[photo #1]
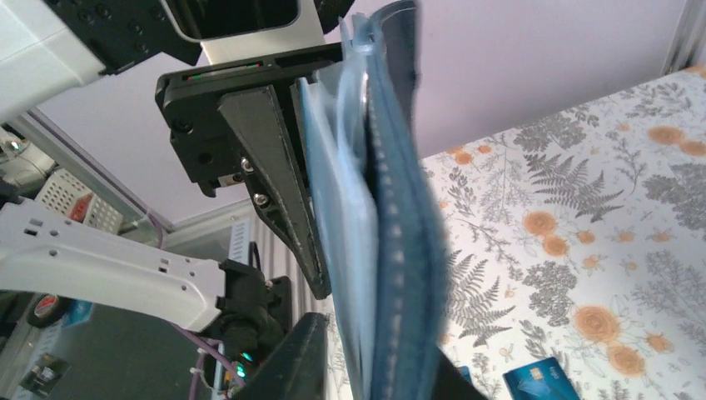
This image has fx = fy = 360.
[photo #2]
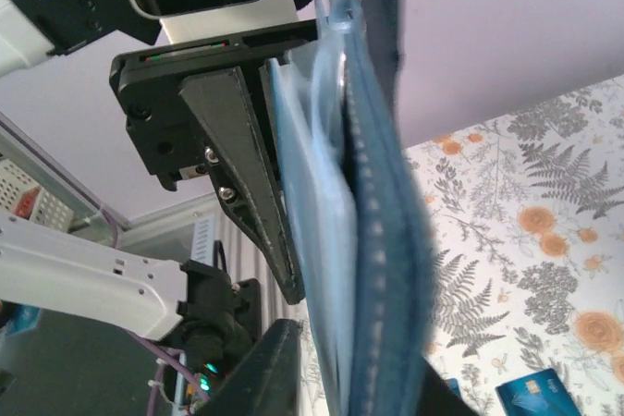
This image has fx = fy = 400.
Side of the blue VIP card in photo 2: right.
